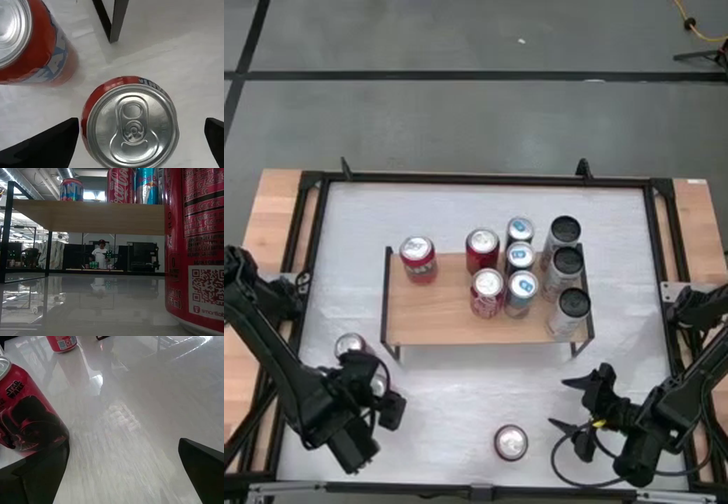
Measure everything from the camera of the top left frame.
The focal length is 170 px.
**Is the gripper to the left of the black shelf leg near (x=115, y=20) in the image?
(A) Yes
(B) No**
(B) No

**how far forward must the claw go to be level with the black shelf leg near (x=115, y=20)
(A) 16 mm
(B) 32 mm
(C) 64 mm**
(C) 64 mm

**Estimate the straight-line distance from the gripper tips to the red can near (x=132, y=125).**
7 mm

